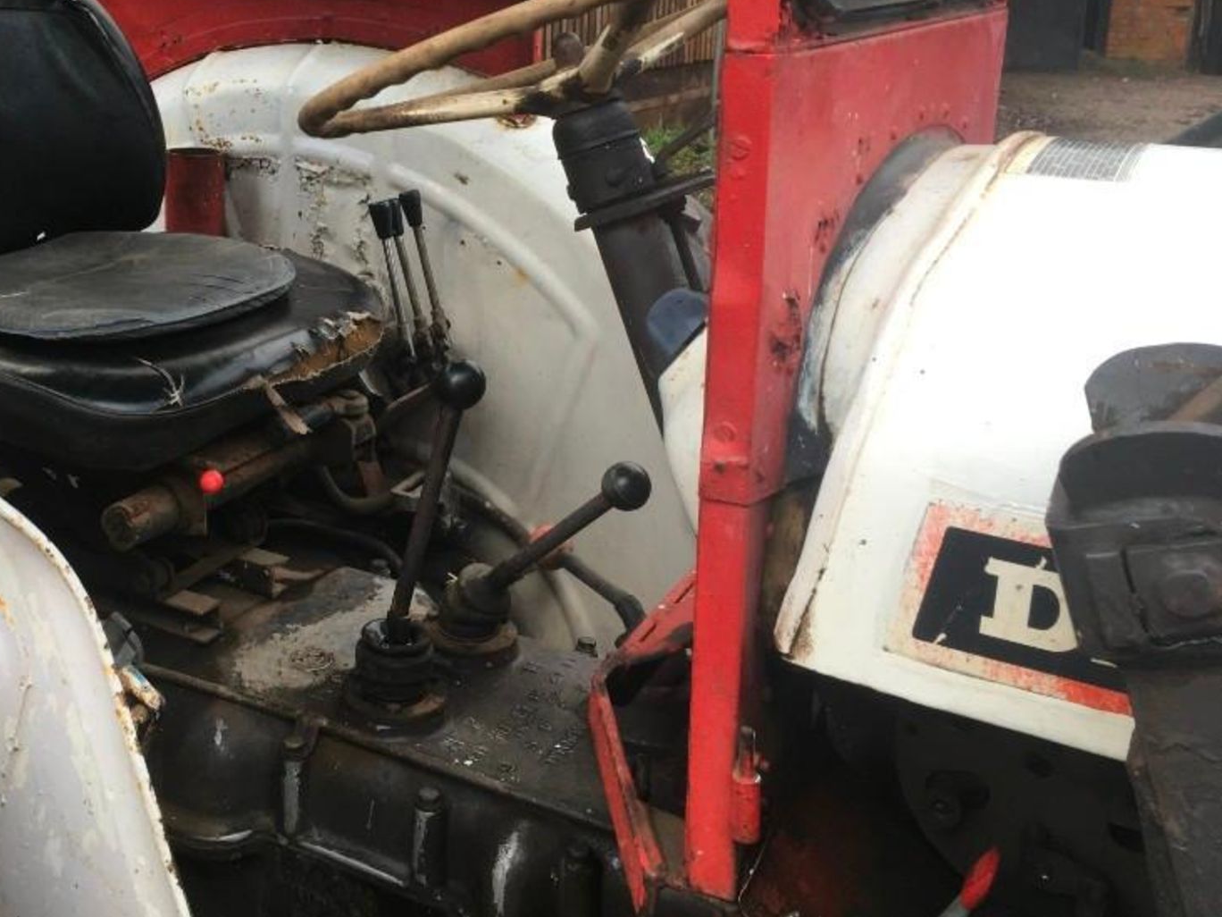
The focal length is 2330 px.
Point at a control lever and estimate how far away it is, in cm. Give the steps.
Location: (399, 635)
Edges: (382, 725), (461, 360)
Apparent size = √((461 − 382)² + (725 − 360)²) = 373 px
Physical size ≈ 30.9 cm
Depth = focal length × physical size ÷ apparent size = 2330 × 30.9 ÷ 373 = 193.0 cm
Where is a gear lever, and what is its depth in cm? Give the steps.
Location: (493, 582)
Edges: (439, 645), (641, 467)
Apparent size = √((641 − 439)² + (645 − 467)²) = 269 px
Physical size ≈ 23.2 cm
Depth = focal length × physical size ÷ apparent size = 2330 × 23.2 ÷ 269 = 201.0 cm
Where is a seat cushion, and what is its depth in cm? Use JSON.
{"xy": [127, 373], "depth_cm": 202.3}
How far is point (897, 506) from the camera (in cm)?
144.9
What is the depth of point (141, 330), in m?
2.047
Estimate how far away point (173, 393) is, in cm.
202.2
